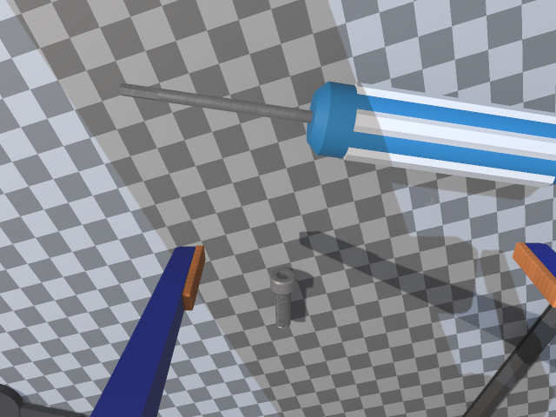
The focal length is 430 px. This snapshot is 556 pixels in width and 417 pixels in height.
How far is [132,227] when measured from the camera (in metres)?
0.149

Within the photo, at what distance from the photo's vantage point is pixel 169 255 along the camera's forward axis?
0.155 m

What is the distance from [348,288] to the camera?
164mm

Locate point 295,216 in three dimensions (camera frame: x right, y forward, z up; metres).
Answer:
(0.006, 0.147, -0.003)

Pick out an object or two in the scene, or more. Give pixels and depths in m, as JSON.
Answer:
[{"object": "bolt", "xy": [282, 291], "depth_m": 0.152}, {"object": "screwdriver", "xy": [408, 129], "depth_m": 0.110}, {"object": "key", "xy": [23, 409], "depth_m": 0.194}, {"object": "pencil", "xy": [515, 365], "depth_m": 0.176}]

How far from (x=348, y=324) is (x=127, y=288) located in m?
0.087

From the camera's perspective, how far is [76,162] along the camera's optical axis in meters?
0.137

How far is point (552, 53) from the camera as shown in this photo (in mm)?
121

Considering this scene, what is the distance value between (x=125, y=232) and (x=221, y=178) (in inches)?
1.59

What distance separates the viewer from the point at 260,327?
17.4cm

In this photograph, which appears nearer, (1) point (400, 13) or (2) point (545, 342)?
(1) point (400, 13)

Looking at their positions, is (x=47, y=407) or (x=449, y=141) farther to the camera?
(x=47, y=407)

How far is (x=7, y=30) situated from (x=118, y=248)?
2.92 inches

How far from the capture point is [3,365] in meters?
0.184

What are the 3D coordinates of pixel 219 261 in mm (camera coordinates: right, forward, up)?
(-21, 157, -19)

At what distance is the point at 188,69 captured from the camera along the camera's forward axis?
123mm

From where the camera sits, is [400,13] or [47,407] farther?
[47,407]

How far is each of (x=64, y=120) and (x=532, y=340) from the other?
0.187m
